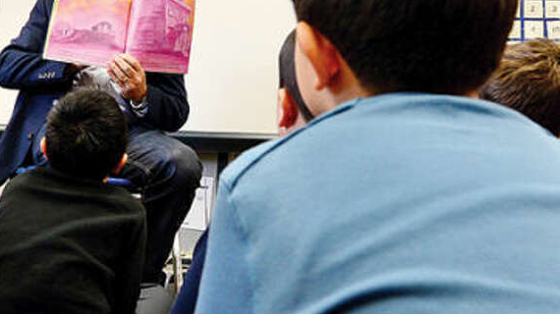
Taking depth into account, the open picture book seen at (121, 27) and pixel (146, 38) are 0.08 m apart.
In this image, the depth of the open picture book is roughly 2.03 m.
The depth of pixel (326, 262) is 0.74 m.
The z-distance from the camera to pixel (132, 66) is 2.03 m.
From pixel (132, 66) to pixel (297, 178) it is 1.34 m.
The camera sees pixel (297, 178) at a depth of 0.77 m.
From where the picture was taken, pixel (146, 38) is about 2.03 m away.
